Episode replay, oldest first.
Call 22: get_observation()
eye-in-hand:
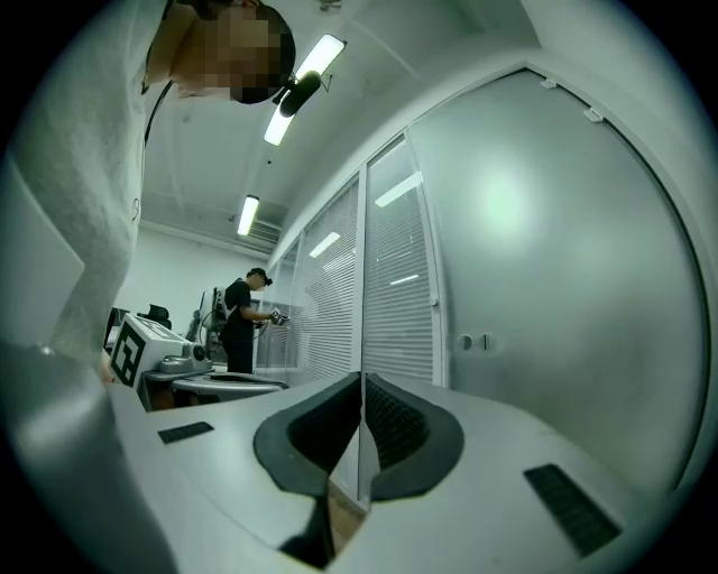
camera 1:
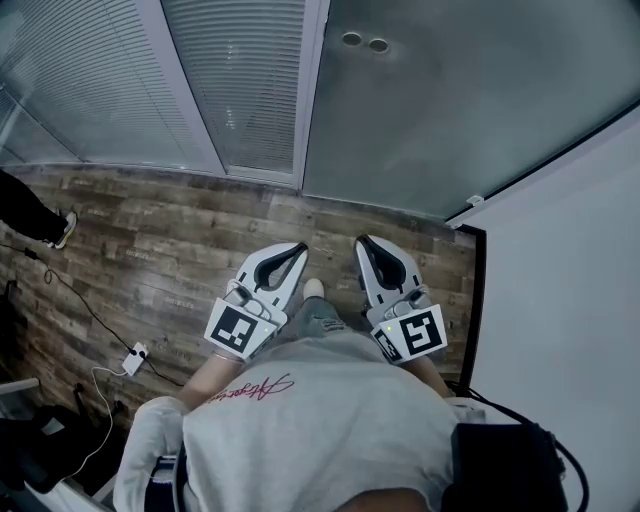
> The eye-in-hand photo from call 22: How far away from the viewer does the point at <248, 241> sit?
354.0 cm
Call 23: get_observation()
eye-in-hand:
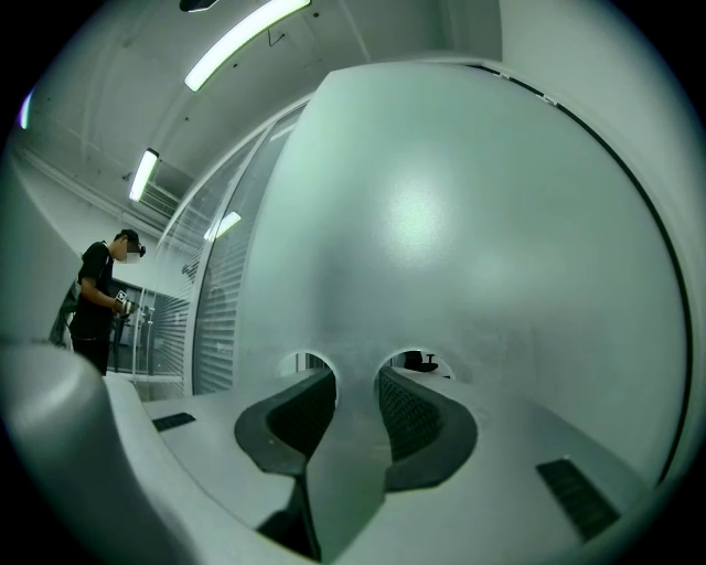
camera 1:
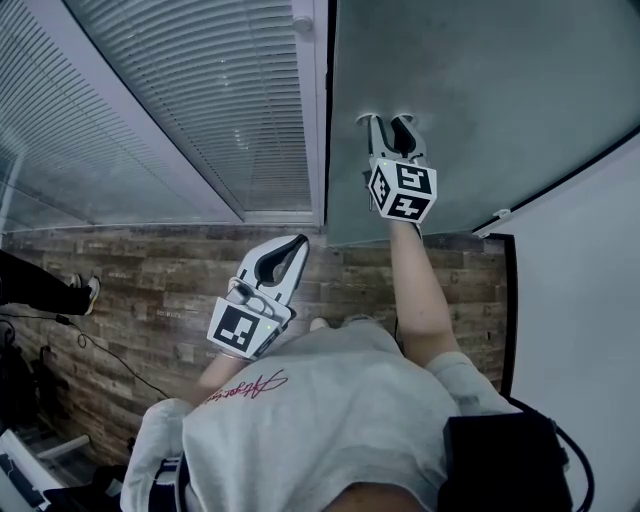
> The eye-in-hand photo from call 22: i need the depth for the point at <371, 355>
75.6 cm
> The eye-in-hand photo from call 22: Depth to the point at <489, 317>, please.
42.3 cm
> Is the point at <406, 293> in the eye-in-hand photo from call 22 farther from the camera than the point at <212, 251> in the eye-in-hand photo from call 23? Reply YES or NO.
YES
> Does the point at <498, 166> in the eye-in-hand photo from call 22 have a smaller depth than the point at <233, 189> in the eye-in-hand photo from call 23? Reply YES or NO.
YES
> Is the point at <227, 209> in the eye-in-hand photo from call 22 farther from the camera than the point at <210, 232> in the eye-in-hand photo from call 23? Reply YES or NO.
YES
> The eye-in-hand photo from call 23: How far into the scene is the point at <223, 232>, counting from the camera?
44.9 cm
